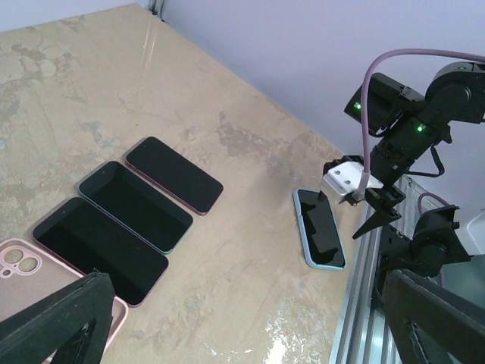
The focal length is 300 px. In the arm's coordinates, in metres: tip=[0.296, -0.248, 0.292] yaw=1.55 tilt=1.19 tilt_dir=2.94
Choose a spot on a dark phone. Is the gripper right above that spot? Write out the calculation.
Dark phone: at (114, 187)
Spot straight below the gripper: below the image
Gap right in the image ~ -0.078 m
Gap up in the image ~ 0.215 m
Image right, in the arm's axes = (cos(yaw), sin(yaw)) = (cos(1.55), sin(1.55)) = (0.021, 1.000)
Image up, in the arm's axes = (-sin(yaw), cos(yaw)) = (-1.000, 0.021)
Move = gap right * image right + gap up * image up = -0.078 * (0.021, 1.000) + 0.215 * (-1.000, 0.021) = (-0.217, -0.073) m
Target = tip + move = (0.296, -0.248) + (-0.217, -0.073) = (0.079, -0.321) m
Distance to move = sqrt((-0.217)**2 + (-0.073)**2) = 0.229 m
Lined up (within 0.02 m)? 0.229 >= 0.02, so no
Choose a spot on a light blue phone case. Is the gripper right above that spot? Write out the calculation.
Light blue phone case: at (311, 262)
Spot straight below the gripper: below the image
Gap right in the image ~ 0.231 m
Gap up in the image ~ 0.170 m
Image right, in the arm's axes = (cos(yaw), sin(yaw)) = (cos(1.55), sin(1.55)) = (0.021, 1.000)
Image up, in the arm's axes = (-sin(yaw), cos(yaw)) = (-1.000, 0.021)
Move = gap right * image right + gap up * image up = 0.231 * (0.021, 1.000) + 0.170 * (-1.000, 0.021) = (-0.165, 0.235) m
Target = tip + move = (0.296, -0.248) + (-0.165, 0.235) = (0.131, -0.013) m
Distance to move = sqrt((-0.165)**2 + 0.235**2) = 0.287 m
Lined up (within 0.02 m)? 0.287 >= 0.02, so no
